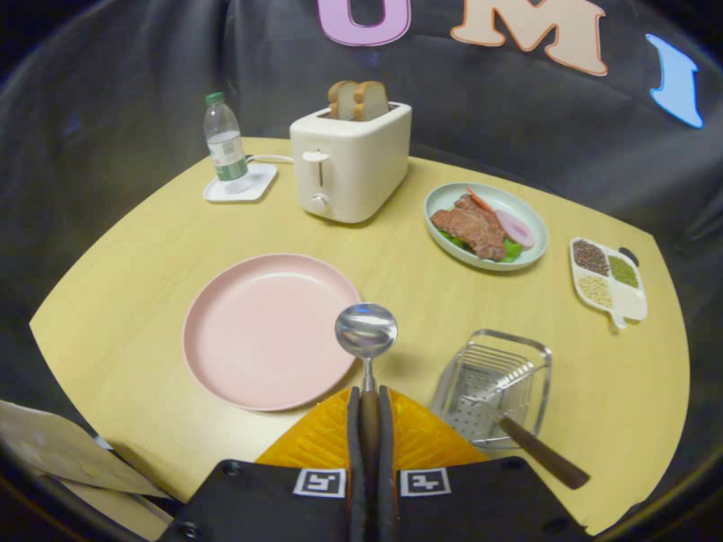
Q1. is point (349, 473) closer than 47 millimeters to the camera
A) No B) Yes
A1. A

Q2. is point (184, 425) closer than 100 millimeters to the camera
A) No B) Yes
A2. A

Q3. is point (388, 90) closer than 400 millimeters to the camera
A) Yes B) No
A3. B

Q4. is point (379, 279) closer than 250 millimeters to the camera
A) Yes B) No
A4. B

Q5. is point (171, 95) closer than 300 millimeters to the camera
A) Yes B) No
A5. B

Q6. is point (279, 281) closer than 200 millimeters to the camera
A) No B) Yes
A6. A

